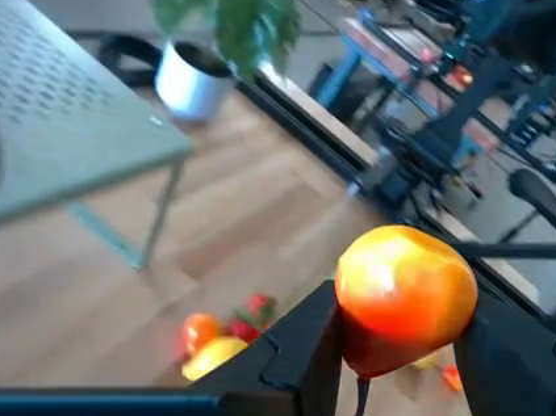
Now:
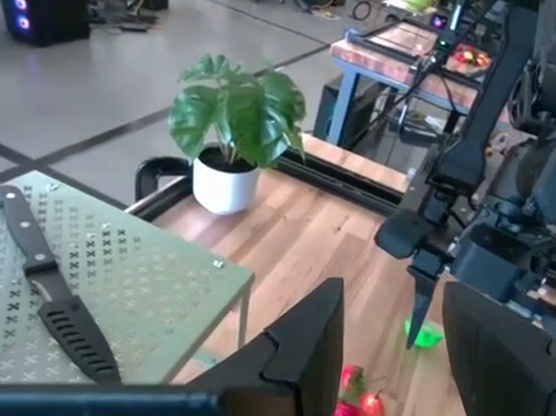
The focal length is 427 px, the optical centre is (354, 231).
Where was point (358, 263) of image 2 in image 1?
[304, 209]
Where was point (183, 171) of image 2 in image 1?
[151, 61]
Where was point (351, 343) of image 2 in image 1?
[272, 276]
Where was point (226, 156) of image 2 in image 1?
[203, 58]
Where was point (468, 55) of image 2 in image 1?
[467, 80]
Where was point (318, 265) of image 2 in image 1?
[264, 197]
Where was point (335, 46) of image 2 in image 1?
[347, 23]
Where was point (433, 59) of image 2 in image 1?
[434, 68]
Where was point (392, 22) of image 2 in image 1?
[407, 24]
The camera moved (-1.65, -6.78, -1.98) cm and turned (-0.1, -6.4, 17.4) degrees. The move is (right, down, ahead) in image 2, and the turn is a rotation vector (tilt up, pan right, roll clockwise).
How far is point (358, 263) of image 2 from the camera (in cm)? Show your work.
In image 1: (304, 209)
Lens distortion: small
Corrected for the turn = (304, 209) rotated by (0.1, 6.4, -17.4) degrees = (347, 217)
Parallax in y = 217 - 263 = -46 px
Pixels from centre = 217 - 231 = -14 px
Depth = (focal length · move down - pixels from centre · move ahead) / parallax = (427 · (-6.78) - (-14) · (-1.98)) / (-46) = (-2895.06 - 27.72) / (-46) = -2922.78 / (-46) = 63.5 cm
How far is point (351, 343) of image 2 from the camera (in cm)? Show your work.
In image 1: (272, 276)
Lens distortion: small
Corrected for the turn = (272, 276) rotated by (0.1, 6.4, -17.4) degrees = (337, 290)
Parallax in y = 290 - 343 = -53 px
Pixels from centre = 290 - 231 = 59 px
Depth = (focal length · move down - pixels from centre · move ahead) / parallax = (427 · (-6.78) - 59 · (-1.98)) / (-53) = (-2895.06 - (-116.82)) / (-53) = -2778.24 / (-53) = 52.4 cm
